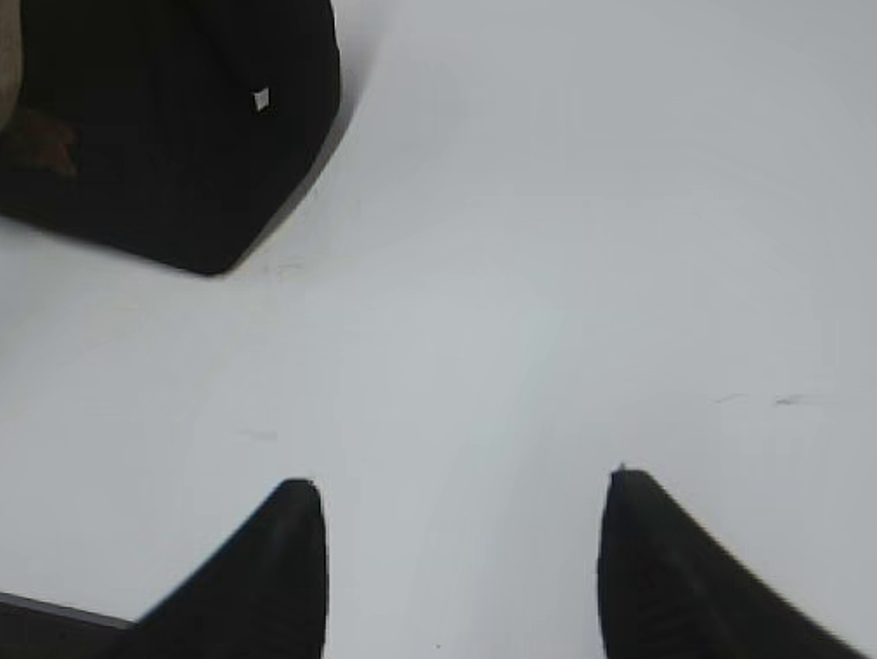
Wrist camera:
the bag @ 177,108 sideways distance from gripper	12.8 centimeters left
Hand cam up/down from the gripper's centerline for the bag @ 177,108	Up
